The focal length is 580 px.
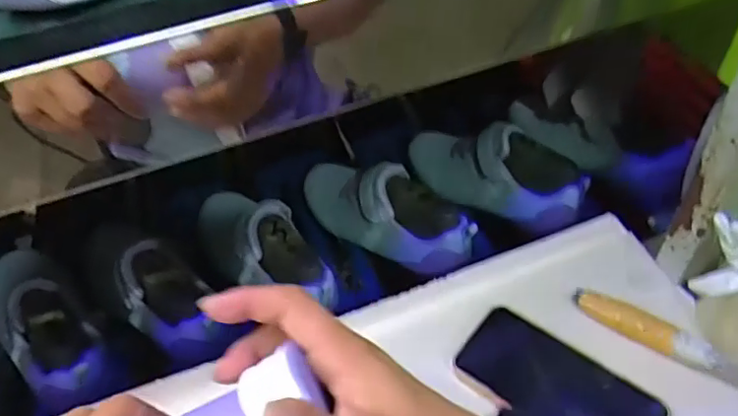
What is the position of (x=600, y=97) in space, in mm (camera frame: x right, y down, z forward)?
(278, -133, 683)

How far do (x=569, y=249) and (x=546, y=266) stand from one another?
0.101 ft

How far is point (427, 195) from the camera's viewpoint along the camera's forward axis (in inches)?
24.09

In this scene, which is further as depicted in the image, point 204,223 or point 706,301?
point 204,223

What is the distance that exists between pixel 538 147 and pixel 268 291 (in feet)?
1.50

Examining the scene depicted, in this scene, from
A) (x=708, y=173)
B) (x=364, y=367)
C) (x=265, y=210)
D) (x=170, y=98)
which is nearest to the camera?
(x=364, y=367)

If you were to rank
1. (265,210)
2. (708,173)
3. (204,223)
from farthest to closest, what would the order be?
(204,223)
(265,210)
(708,173)

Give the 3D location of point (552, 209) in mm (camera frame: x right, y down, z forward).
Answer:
(204, 2, 633)

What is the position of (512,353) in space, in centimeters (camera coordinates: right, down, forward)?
(12.4, 12.5, 49.1)

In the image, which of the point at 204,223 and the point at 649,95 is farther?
the point at 204,223

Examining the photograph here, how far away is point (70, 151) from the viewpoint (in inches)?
30.92

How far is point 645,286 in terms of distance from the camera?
1.734 feet

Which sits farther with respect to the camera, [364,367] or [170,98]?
[170,98]

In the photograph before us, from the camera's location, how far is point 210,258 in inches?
26.68

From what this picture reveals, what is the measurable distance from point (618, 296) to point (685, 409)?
11.0 cm

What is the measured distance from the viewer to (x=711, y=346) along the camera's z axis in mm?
479

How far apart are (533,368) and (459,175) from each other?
0.29 meters

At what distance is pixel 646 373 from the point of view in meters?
0.47

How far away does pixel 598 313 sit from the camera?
0.51 m

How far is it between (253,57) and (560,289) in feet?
1.14

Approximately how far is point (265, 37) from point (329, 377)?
34.7 centimetres

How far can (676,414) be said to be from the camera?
1.480 feet

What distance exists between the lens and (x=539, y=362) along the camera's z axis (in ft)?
1.58
